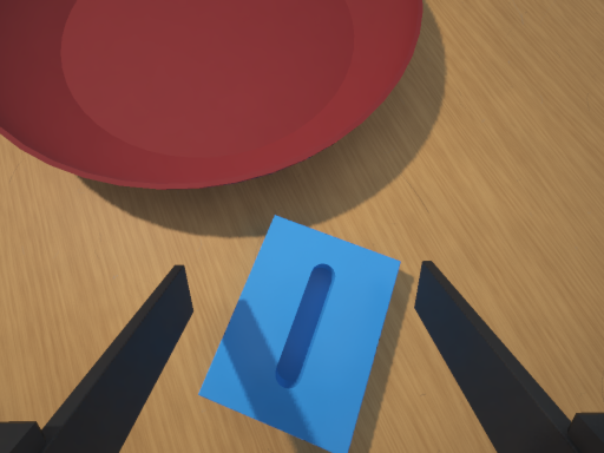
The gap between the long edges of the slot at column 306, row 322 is 0.5 inches.
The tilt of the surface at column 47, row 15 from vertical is 54 degrees.
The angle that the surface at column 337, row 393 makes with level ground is 0 degrees.
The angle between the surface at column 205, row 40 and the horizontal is 0 degrees.
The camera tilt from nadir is 16 degrees.
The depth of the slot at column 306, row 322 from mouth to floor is 0.6 inches.
